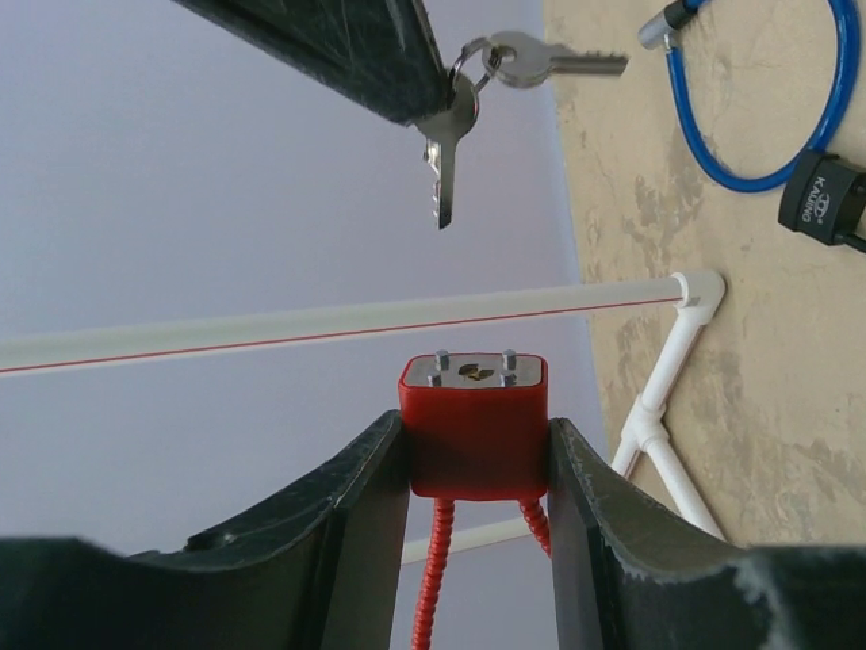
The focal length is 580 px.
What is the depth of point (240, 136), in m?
0.744
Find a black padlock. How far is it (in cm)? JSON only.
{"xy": [830, 188], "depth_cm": 38.8}
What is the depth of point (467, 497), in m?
0.132
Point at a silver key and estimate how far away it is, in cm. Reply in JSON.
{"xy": [524, 60], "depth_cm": 12.1}
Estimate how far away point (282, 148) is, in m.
0.758
